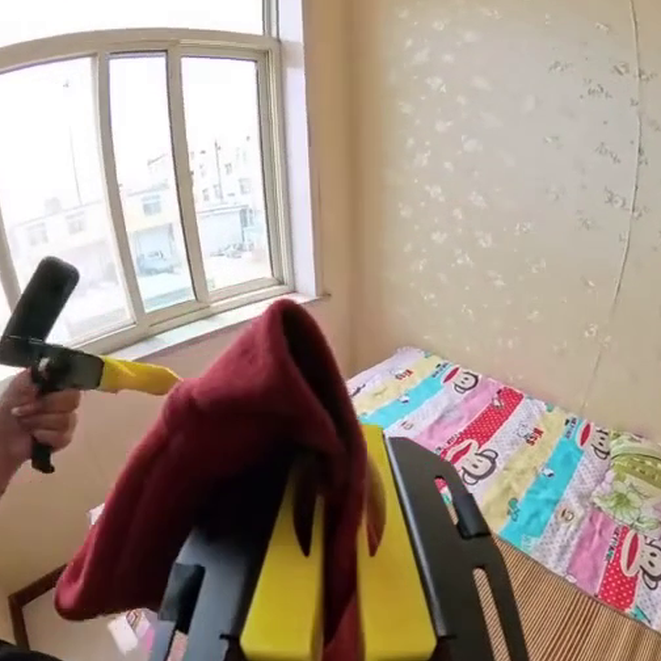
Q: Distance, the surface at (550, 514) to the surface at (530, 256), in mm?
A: around 971 mm
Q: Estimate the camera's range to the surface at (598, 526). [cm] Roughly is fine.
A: around 79 cm
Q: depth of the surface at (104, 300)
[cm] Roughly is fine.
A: around 138 cm
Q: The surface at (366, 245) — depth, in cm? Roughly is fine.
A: around 194 cm
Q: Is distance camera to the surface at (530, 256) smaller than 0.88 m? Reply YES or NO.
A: NO
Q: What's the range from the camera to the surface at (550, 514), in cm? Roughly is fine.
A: around 85 cm
